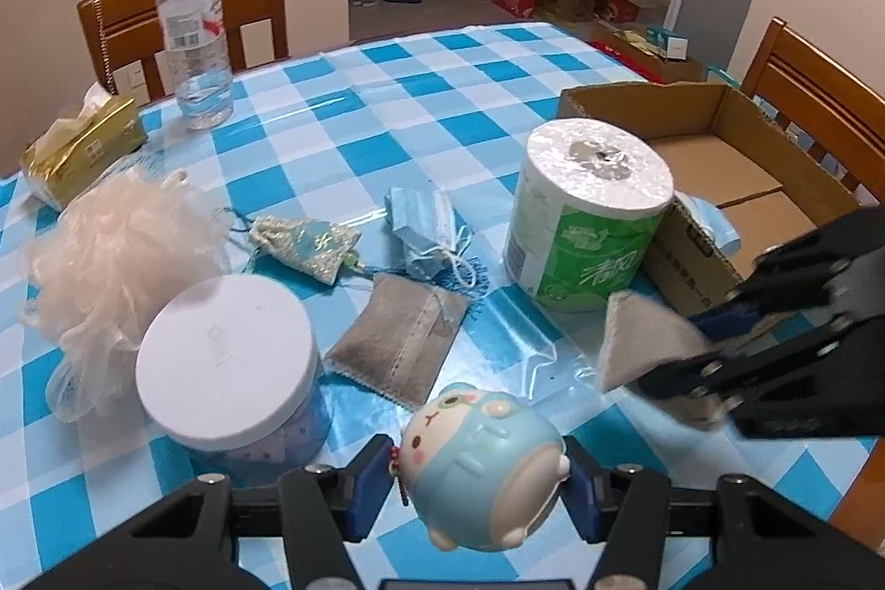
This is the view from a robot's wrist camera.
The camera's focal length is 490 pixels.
<question>Suppose the cream bath pouf stays put and the blue face mask gets nudged away from it. Seen from the camera, does the blue face mask slide left or right?
A: left
B: right</question>
<answer>B</answer>
<question>After trading the spots of the cream bath pouf and the round pale-blue plush toy, which way would the cream bath pouf have moved in the picture, left or right?
A: left
B: right</question>
<answer>B</answer>
<question>Which statement about distance from the camera is false: the cream bath pouf is nearer or the blue face mask is nearer?
A: the blue face mask is nearer
B: the cream bath pouf is nearer</question>
<answer>A</answer>
<question>If this were one lens of a stereo pair, which would show the larger disparity between left and right images: the blue face mask or the cream bath pouf?
A: the cream bath pouf
B: the blue face mask</question>
<answer>A</answer>
